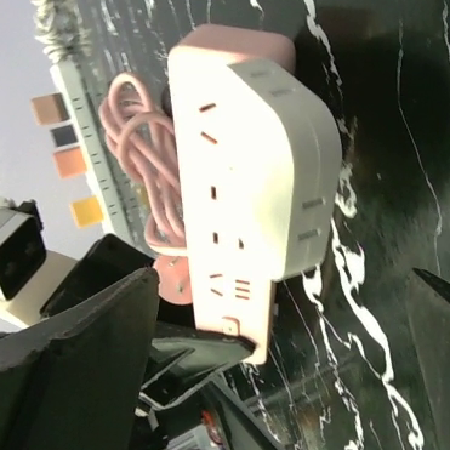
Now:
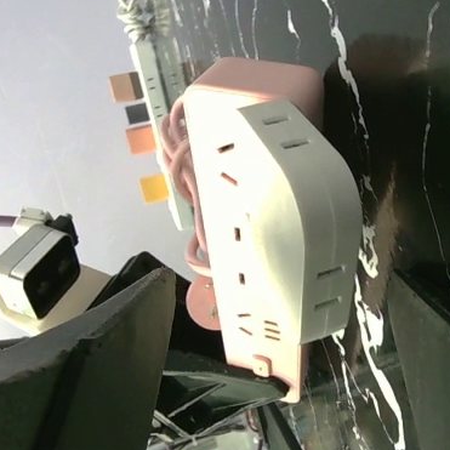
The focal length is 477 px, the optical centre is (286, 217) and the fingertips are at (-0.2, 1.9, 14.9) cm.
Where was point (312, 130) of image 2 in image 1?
[294, 81]
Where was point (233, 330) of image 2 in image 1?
[204, 293]
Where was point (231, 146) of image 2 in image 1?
[212, 105]
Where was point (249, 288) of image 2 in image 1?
[222, 246]
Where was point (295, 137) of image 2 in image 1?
[280, 86]
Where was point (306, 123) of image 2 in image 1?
[287, 75]
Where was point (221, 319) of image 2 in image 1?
[192, 284]
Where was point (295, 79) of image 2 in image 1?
[270, 39]
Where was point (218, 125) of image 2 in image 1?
[202, 85]
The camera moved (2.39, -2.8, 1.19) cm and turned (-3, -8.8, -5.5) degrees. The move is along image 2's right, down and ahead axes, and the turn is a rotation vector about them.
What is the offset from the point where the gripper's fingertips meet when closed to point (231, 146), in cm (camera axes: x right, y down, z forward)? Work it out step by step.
Match in image 1: (212, 105)
Lens distortion: small
Corrected for the turn = (212, 105) rotated by (3, 8.8, 5.5) degrees = (298, 76)
Shift in y = 76 - 146 = -70 px
Pixels from centre = 76 - 217 = -141 px
Depth = (focal length * move down - pixels from centre * move ahead) / shift = (477 * (-2.8) - (-141) * 1.19) / (-70) = (-1335.6 - (-167.79)) / (-70) = -1167.81 / (-70) = 16.7 cm
Right of the camera = (x - centre x) * depth / focal length = (231 - 286) * 16.7 / 477 = -1.9 cm
Down from the camera = (y - centre y) * depth / focal length = (146 - 217) * 16.7 / 477 = -2.5 cm
Offset = (right, down, depth) - fingertips = (-1.9, -2.5, 16.7) - (-0.2, 1.9, 14.9) = (-1.7, -4.4, 1.8) cm
Would closing now pinch that exact spot? no
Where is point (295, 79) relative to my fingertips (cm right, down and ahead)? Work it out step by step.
Match in image 1: (270, 39)
Lens distortion: small
Corrected for the turn = (270, 39) rotated by (3, 8.8, 5.5) degrees = (363, 11)
Shift in x = 363 - 295 = 68 px
Pixels from centre = 363 - 286 = 77 px
Depth = (focal length * move right - pixels from centre * move ahead) / shift = (477 * 2.39 - 77 * 1.19) / 68 = (1140.03 - 91.63) / 68 = 1048.4 / 68 = 15.4 cm
Right of the camera = (x - centre x) * depth / focal length = (295 - 286) * 15.4 / 477 = 0.3 cm
Down from the camera = (y - centre y) * depth / focal length = (79 - 217) * 15.4 / 477 = -4.5 cm
Offset = (right, down, depth) - fingertips = (0.3, -4.5, 15.4) - (-0.2, 1.9, 14.9) = (0.5, -6.4, 0.5) cm
Would closing now pinch that exact spot? no
